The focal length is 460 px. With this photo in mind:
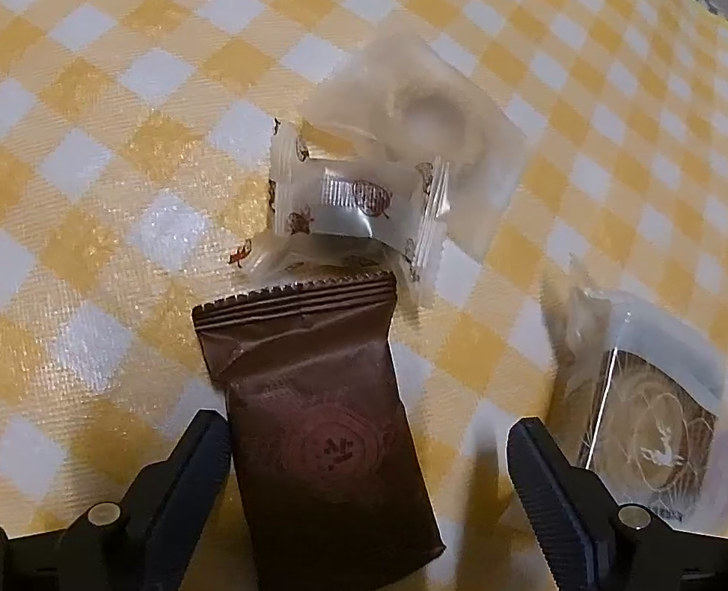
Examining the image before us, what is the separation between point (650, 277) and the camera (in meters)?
0.165

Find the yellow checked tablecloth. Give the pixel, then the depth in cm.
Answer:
[29,113], 11.8 cm

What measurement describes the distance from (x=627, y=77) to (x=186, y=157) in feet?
0.666

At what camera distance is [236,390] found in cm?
11.1

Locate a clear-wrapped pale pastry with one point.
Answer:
(427, 120)

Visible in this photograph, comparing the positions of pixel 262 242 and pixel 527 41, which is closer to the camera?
pixel 262 242

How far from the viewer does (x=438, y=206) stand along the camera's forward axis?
0.143 meters

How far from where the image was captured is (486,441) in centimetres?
13.5

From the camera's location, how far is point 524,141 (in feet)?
0.534

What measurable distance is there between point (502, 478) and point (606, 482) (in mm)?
32

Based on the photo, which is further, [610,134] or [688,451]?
[610,134]

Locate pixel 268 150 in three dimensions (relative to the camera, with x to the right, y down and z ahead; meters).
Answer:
(-0.029, -0.043, 0.136)

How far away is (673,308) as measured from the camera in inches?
6.49

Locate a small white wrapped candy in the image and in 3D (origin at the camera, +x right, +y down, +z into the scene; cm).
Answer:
(359,200), at (-0.1, -2.6, 12.9)

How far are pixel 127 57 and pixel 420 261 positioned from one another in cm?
11.9

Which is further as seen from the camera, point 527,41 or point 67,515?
point 527,41

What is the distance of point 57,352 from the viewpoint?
0.110 meters

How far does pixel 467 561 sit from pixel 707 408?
99 mm

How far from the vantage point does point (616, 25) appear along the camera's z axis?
0.198 metres

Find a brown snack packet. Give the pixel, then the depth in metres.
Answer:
[329, 443], 0.111 metres

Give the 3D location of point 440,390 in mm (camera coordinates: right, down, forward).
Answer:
(22, 28, 135)
